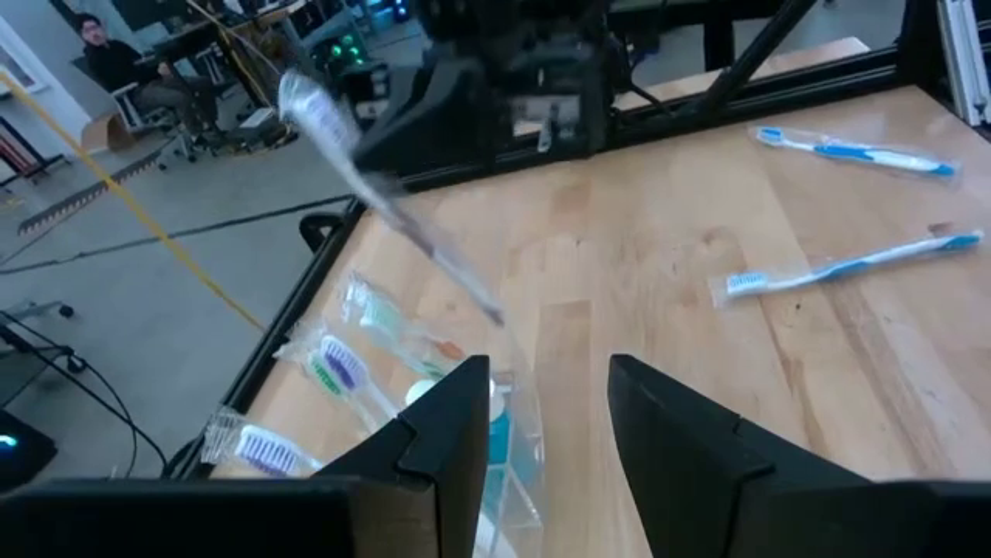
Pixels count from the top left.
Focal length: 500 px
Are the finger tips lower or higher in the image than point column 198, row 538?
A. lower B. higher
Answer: B
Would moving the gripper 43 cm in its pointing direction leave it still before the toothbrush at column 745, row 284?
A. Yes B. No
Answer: B
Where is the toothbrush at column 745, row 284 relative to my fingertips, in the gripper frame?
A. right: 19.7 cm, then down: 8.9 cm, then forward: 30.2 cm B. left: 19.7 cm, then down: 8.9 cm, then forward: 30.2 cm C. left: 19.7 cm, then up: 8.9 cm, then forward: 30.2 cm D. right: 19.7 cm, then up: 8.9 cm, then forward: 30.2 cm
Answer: A
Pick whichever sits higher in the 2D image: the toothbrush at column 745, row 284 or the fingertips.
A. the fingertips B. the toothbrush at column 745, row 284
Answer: B
